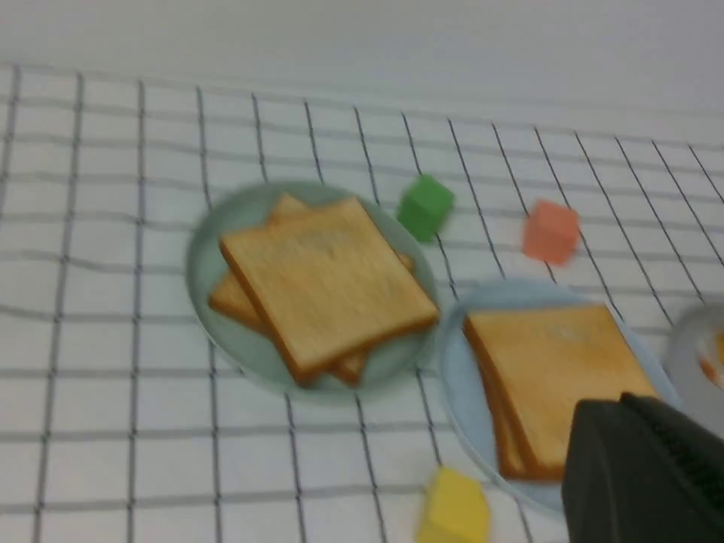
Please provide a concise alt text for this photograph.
Slices of bread rest on plates among small coloured blocks on a surface with a grid pattern.

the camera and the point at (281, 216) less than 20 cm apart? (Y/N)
N

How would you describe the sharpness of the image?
Slightly blurry and soft.

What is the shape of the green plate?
The green plate is round.

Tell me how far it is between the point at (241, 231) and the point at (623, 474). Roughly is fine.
Around 43 cm

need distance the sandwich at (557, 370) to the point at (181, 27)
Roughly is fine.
Around 40 cm

